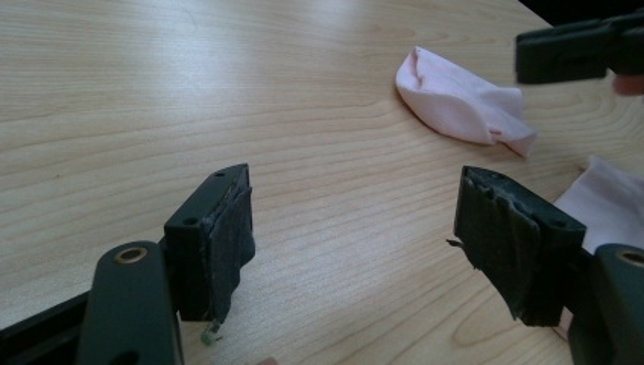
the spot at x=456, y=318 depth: 124 mm.
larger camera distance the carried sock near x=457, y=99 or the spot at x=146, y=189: The carried sock near x=457, y=99.
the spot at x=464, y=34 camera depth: 356 mm.
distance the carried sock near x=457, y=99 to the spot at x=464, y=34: 201 mm.
